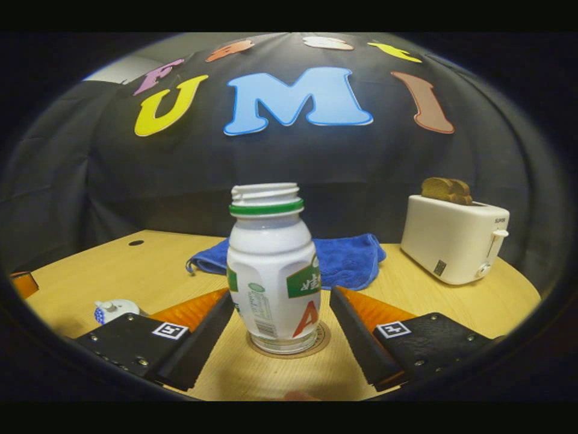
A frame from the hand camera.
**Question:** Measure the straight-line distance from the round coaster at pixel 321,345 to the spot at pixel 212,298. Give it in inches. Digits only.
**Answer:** 4.9

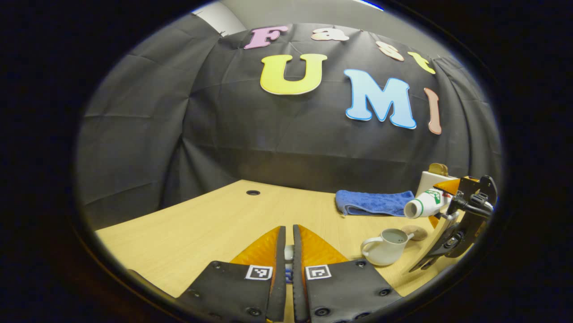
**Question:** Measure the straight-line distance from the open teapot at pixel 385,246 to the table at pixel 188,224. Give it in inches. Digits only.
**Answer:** 16.5

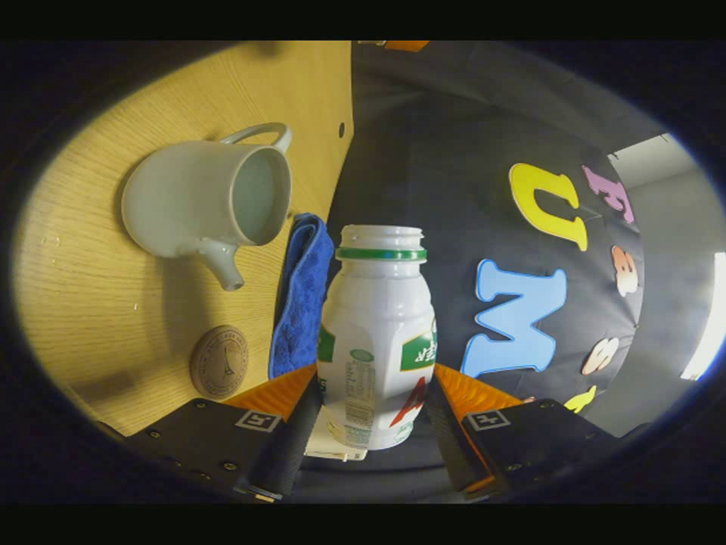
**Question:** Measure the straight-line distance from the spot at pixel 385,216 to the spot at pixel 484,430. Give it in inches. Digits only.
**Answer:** 20.6

